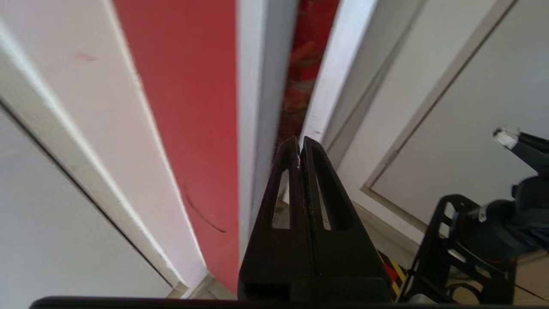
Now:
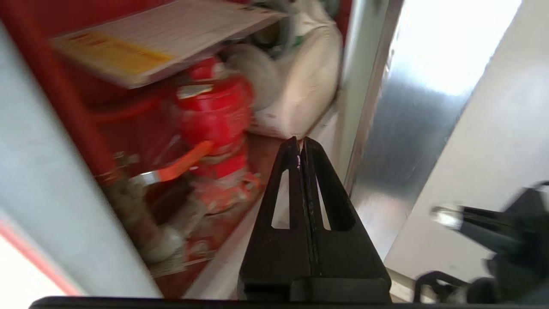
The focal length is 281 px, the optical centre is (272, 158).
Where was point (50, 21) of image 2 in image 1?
out of view
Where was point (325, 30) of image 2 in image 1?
out of view
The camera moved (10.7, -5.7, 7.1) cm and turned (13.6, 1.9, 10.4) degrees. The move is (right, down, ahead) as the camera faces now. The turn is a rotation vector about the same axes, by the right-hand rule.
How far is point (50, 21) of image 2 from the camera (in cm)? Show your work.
Same point in image 1: out of view, so can't triangulate
Estimated depth ≈ 26.6 cm
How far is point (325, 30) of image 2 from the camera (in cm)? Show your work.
Same point in image 1: out of view, so can't triangulate
Estimated depth ≈ 56.1 cm
